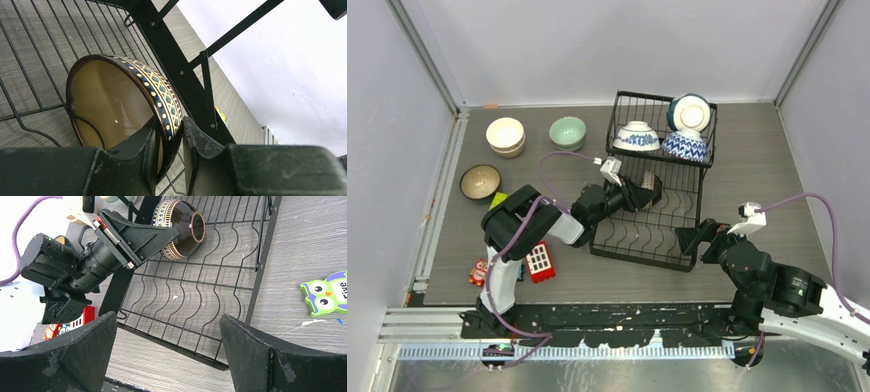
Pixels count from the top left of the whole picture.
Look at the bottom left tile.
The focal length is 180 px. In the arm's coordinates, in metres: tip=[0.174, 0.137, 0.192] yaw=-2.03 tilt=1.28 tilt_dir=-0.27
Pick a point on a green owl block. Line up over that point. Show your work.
Green owl block: pixel (325, 293)
Going straight down, the gripper lands at: (226, 339)
Error right in the picture: about 0.142 m
Error up in the picture: about 0.049 m
Picture right, in the arm's axes = (cos(yaw), sin(yaw)) = (cos(-2.03), sin(-2.03)) = (-0.443, -0.896)
Picture up, in the arm's axes = (-sin(yaw), cos(yaw)) = (0.896, -0.443)
Move = error right * picture right + error up * picture up = 0.142 * (-0.443, -0.896) + 0.049 * (0.896, -0.443) = (-0.019, -0.149) m
Target = tip + move = (0.174, 0.137) + (-0.019, -0.149) = (0.155, -0.012) m
Length of the move = sqrt((-0.019)^2 + (-0.149)^2) = 0.150 m
Lined up before moving (within 0.02 m)? 0.150 >= 0.02, so no
